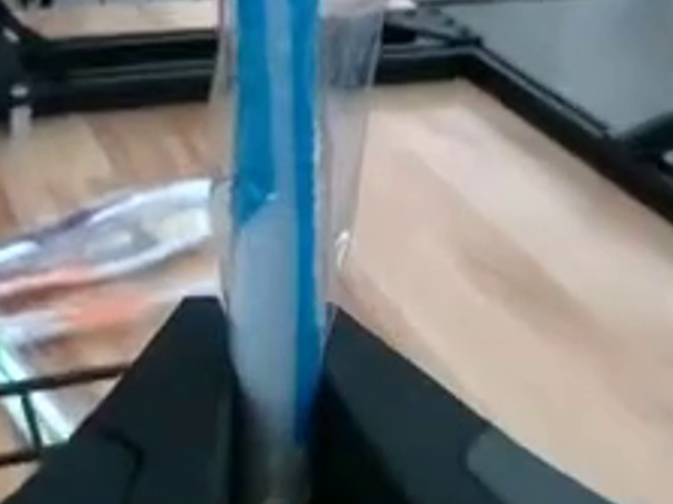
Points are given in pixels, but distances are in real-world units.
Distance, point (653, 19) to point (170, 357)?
3.774 m
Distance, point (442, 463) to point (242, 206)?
0.026 m
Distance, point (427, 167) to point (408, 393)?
0.494 m
